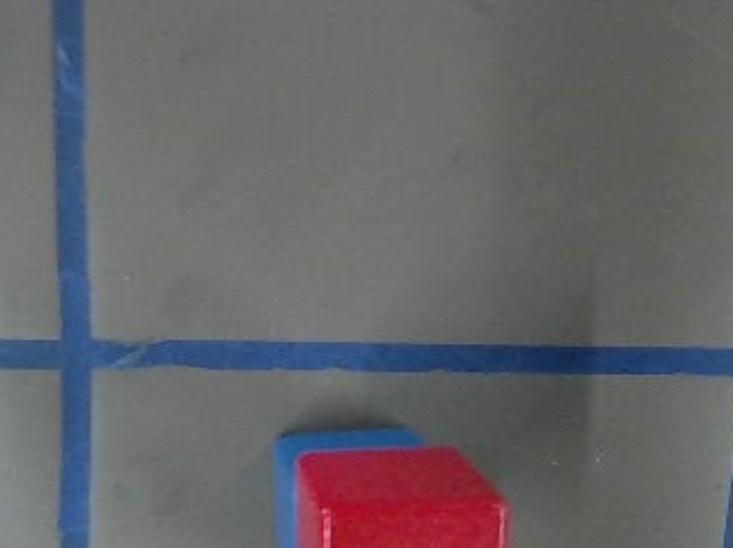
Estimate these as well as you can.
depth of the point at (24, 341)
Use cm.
34.1 cm or so.
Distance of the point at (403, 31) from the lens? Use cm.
The depth is 35.0 cm.
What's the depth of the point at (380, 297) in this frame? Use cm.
Roughly 36.0 cm.
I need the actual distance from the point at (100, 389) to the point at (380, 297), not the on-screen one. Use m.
approx 0.098 m
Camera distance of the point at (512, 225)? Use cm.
Somewhere near 36.5 cm.
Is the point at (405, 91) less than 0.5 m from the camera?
Yes.
